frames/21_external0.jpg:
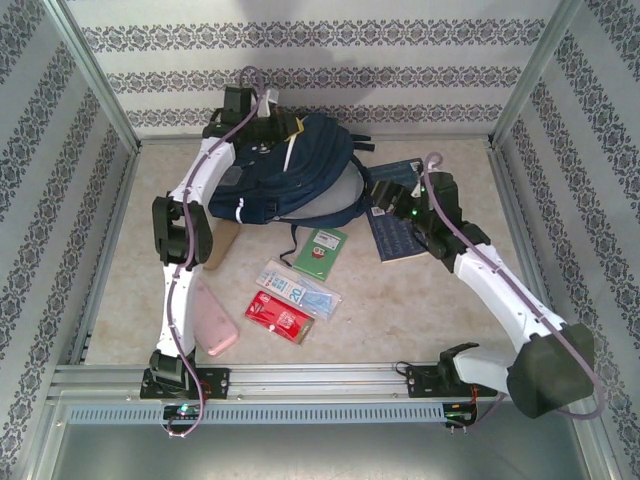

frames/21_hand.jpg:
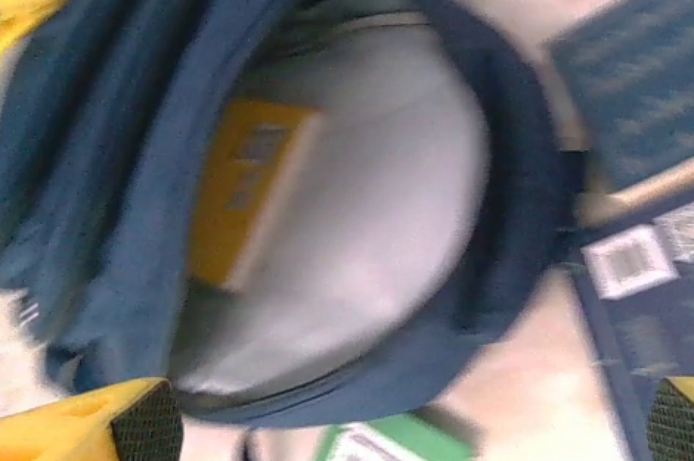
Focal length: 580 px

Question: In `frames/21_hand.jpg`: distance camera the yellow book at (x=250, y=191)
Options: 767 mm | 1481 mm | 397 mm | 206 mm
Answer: 397 mm

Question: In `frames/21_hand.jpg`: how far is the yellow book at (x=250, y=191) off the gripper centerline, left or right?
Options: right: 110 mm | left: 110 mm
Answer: left: 110 mm

